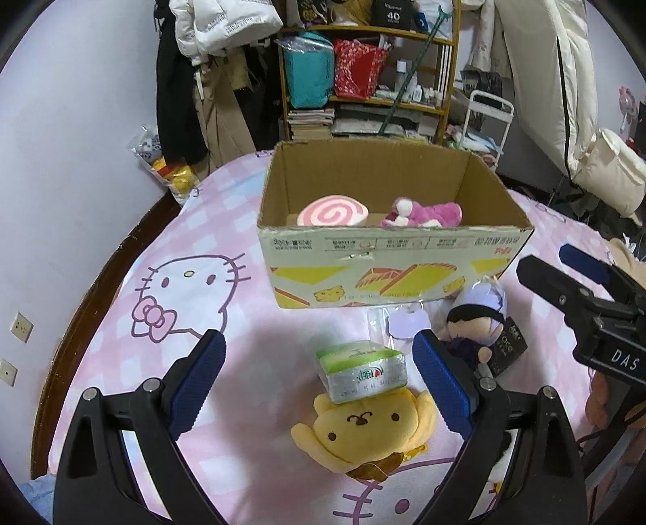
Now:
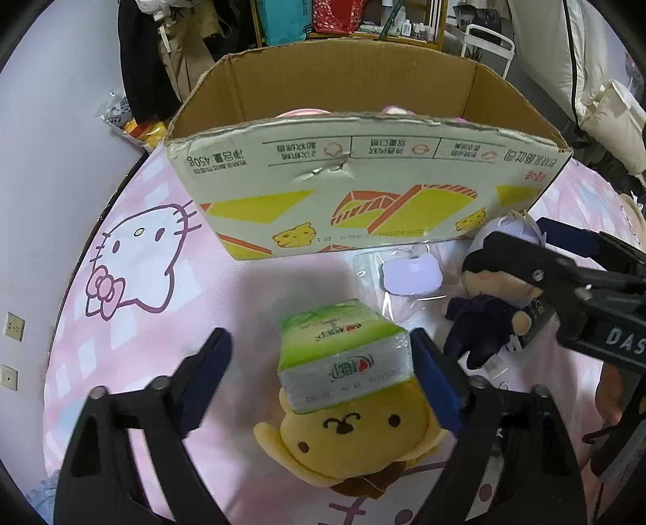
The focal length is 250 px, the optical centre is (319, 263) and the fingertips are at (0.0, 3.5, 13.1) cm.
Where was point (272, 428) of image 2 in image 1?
[307, 426]
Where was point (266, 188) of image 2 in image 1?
[319, 263]
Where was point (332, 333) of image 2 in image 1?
[358, 354]
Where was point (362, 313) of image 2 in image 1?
[375, 346]
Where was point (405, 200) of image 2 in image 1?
[406, 274]
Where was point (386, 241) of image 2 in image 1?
[392, 300]
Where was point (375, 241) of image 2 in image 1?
[384, 300]
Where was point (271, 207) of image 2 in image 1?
[318, 274]
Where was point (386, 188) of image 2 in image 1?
[394, 266]
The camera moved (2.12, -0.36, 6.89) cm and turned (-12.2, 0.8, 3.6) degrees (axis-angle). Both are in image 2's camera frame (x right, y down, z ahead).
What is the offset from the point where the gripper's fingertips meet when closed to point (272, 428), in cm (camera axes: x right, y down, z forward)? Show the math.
Same point in image 1: (307, 426)
Lens distortion: significant, but it mostly cancels in the depth
Without the rotation = (307, 426) rotated by (12.2, -0.8, -3.6) degrees = (313, 359)
Shift in y = 359 - 428 = -69 px
Pixels from centre = 359 - 263 = 96 px
Depth = (focal length * move down - pixels from centre * move ahead) / shift = (250 * (-0.36) - 96 * 6.89) / (-69) = (-90 - 661.44) / (-69) = -751.44 / (-69) = 10.9 cm
Right of the camera ~ -2.5 cm
Down from the camera ~ 8.7 cm
Offset = (right, down, depth) - fingertips = (-2.5, 8.7, 10.9) - (0.0, 3.5, 13.1) = (-2.5, 5.2, -2.2) cm
Between the fingers? no
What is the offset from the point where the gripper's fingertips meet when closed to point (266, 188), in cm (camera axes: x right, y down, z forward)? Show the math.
Same point in image 1: (319, 263)
Lens distortion: small
Without the rotation = (319, 263) rotated by (12.2, -0.8, -3.6) degrees = (314, 209)
Shift in x = 314 - 266 = 48 px
Pixels from centre = 314 - 319 = -5 px
Depth = (focal length * move right - pixels from centre * move ahead) / shift = (250 * 2.12 - (-5) * 6.89) / 48 = (530 - (-34.45)) / 48 = 564.45 / 48 = 11.8 cm
Right of the camera ~ -2.6 cm
Down from the camera ~ -3.7 cm
Offset = (right, down, depth) - fingertips = (-2.6, -3.7, 11.8) - (0.0, 3.5, 13.1) = (-2.6, -7.2, -1.3) cm
Between the fingers? no
